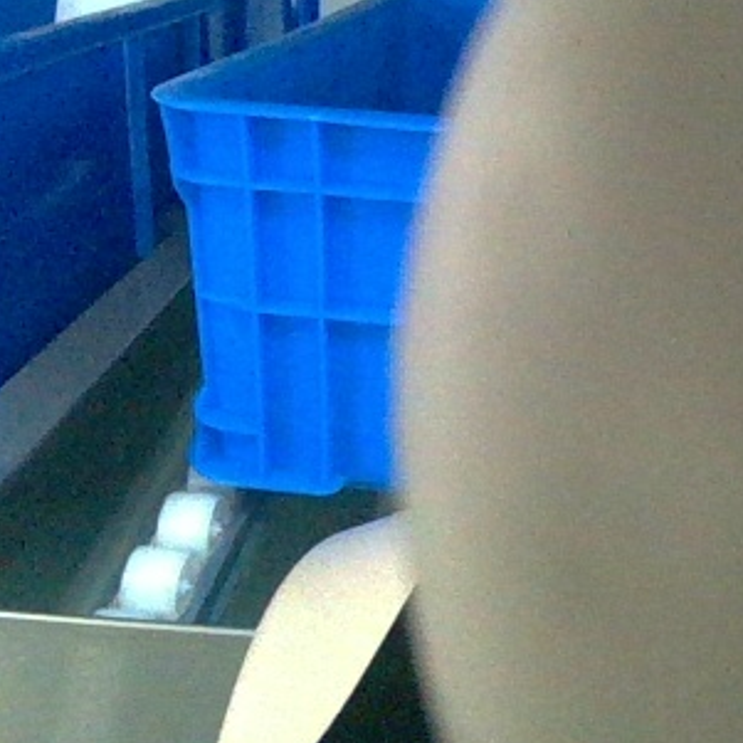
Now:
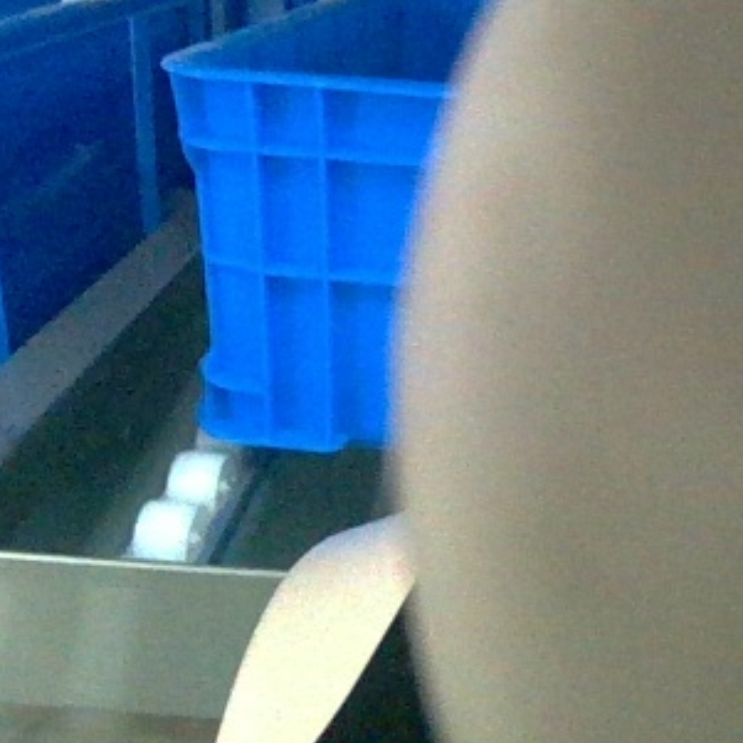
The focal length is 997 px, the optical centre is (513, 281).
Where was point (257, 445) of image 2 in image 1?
[251, 487]
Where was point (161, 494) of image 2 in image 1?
[151, 539]
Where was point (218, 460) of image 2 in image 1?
[210, 502]
